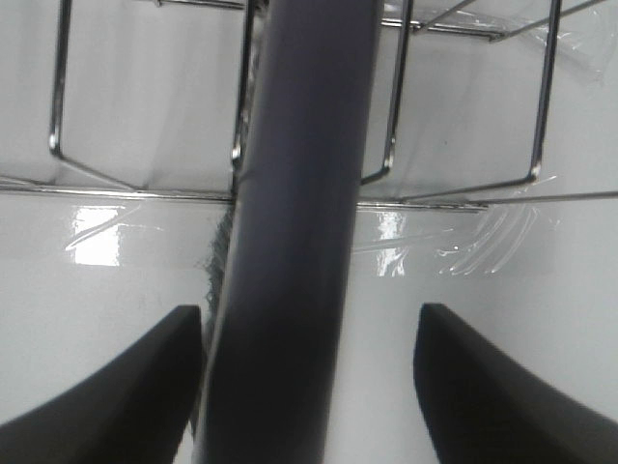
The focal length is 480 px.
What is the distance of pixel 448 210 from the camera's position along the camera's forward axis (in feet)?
0.699

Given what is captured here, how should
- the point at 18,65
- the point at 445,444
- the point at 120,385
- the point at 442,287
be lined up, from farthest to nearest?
the point at 442,287 > the point at 18,65 > the point at 445,444 > the point at 120,385

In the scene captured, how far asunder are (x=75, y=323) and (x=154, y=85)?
0.329 feet

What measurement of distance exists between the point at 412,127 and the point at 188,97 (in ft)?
0.311

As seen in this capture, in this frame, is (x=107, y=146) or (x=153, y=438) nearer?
(x=153, y=438)

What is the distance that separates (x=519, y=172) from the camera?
0.216 metres

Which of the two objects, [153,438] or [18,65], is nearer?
[153,438]

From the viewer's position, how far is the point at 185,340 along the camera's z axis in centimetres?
10.4

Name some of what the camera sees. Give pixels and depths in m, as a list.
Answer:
- rack (396, 107): 0.206 m

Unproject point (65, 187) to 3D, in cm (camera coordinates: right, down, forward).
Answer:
(-9.6, -1.1, 19.2)

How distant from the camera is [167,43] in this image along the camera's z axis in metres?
0.194

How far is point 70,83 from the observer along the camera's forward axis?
7.44 inches

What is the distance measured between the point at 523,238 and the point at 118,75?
185 mm

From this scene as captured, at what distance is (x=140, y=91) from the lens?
0.194 m

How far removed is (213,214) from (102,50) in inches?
3.01

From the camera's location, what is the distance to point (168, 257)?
20.3 cm

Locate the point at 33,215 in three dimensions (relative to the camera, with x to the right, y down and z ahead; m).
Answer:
(-0.107, 0.000, 0.190)

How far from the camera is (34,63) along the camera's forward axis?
7.33 inches
